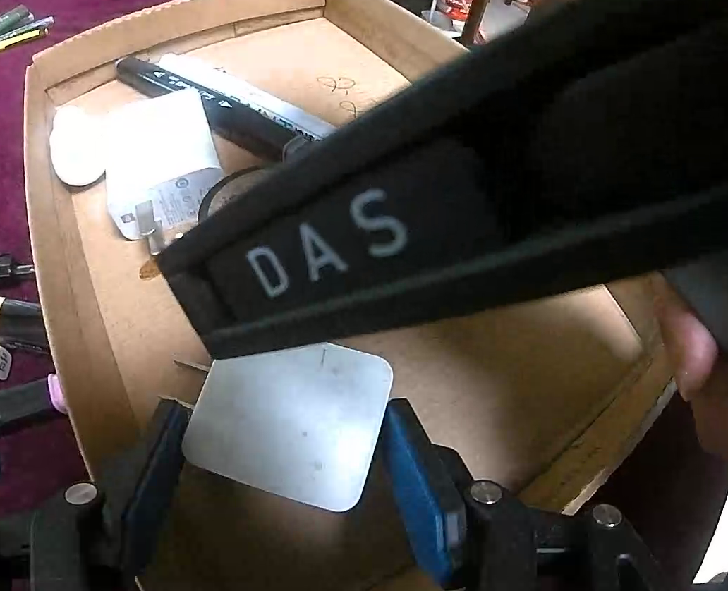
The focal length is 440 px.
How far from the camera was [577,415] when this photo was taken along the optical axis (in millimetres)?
148

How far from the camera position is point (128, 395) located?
12.9 cm

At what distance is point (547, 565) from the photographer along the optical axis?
6.7 cm

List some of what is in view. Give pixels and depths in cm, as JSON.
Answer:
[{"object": "black housing marked DAS", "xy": [374, 240], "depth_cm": 4.4}, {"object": "white rounded-corner block", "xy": [290, 424], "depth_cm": 10.9}]

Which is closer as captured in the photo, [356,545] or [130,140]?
[356,545]

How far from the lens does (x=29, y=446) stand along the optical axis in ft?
0.37

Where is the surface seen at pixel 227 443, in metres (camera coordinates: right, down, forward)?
(-0.034, 0.039, 0.104)

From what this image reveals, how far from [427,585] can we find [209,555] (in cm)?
6.5

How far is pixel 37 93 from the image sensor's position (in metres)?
0.17

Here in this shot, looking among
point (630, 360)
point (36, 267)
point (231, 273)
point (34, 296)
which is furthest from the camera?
point (630, 360)

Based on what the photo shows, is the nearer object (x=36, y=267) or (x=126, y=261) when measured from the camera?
(x=36, y=267)

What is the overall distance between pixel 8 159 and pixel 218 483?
0.22 metres

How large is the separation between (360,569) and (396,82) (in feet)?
0.78

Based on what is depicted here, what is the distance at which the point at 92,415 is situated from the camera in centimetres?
9.9

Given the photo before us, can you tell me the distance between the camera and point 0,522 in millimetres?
54

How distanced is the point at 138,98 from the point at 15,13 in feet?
0.85

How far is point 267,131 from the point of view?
0.18 m

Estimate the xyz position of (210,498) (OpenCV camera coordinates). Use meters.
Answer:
(-0.045, 0.063, 0.118)
